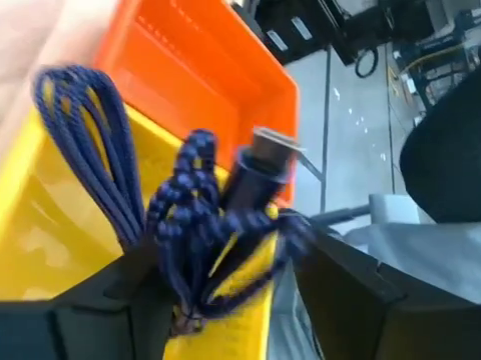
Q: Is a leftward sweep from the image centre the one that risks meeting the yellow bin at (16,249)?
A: Yes.
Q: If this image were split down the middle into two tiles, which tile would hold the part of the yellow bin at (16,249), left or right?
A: Left.
